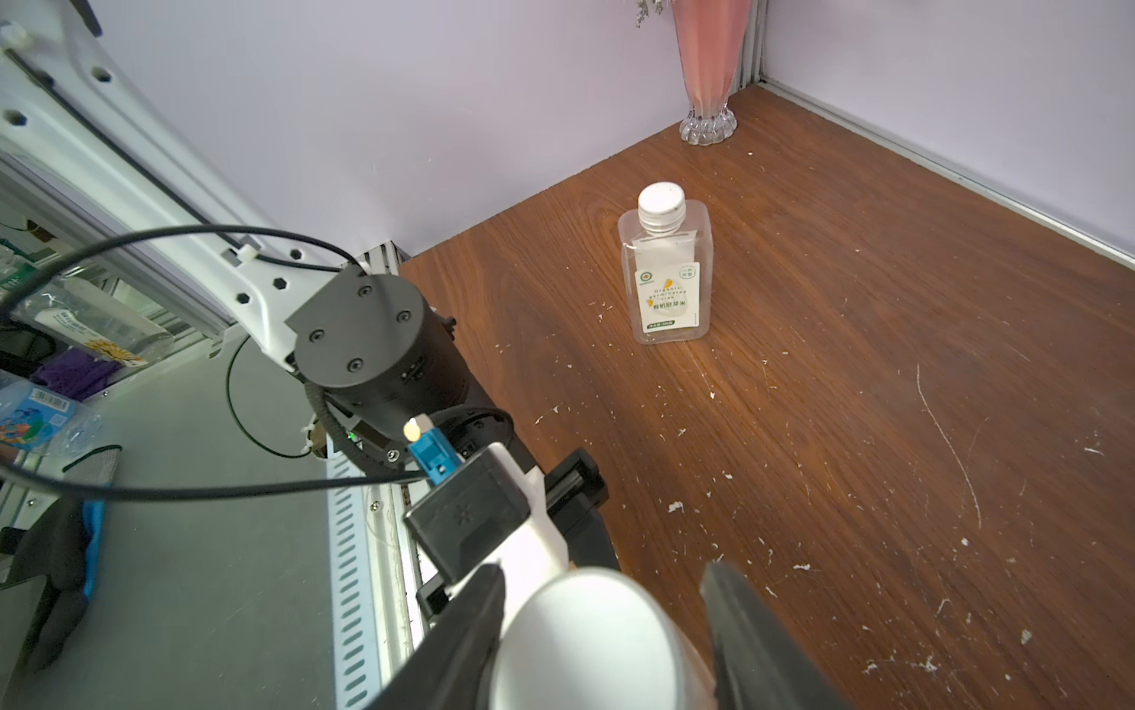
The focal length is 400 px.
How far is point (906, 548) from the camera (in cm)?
31.1
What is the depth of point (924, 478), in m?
0.335
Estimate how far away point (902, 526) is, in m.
0.320
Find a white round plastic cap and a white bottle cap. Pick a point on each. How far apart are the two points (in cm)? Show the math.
White round plastic cap: at (589, 652), depth ≈ 7.4 cm
White bottle cap: at (664, 198), depth ≈ 33.4 cm
Offset across the image ≈ 18.8 cm
Depth offset = 33.4 − 7.4 = 26.0 cm
Distance = √(offset across the image² + depth offset²) = √(18.8² + 26.0²) = 32.1 cm
